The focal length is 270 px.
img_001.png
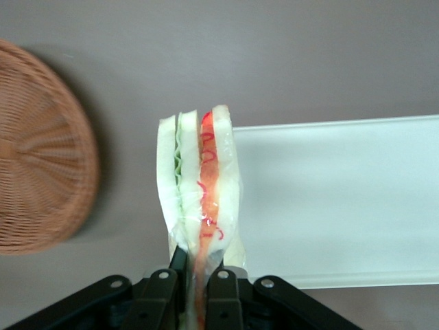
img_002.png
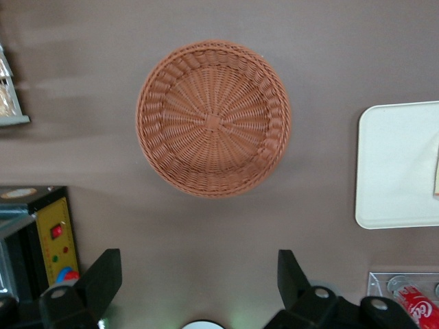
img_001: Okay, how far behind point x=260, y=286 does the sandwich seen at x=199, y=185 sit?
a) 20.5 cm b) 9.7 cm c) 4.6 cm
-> c
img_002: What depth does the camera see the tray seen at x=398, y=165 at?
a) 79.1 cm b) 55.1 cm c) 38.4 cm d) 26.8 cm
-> b
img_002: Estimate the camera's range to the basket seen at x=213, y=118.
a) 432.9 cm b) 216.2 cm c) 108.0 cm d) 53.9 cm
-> d
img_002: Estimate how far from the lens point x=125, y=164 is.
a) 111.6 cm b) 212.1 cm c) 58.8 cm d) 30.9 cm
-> c
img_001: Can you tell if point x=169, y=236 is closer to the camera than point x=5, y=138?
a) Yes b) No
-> a
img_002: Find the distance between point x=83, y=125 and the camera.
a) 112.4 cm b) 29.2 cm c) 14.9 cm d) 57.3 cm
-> d
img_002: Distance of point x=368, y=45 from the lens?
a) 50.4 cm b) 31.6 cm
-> a
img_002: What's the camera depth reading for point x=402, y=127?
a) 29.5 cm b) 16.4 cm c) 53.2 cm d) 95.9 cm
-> c
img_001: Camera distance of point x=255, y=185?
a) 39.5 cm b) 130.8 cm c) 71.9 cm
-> a
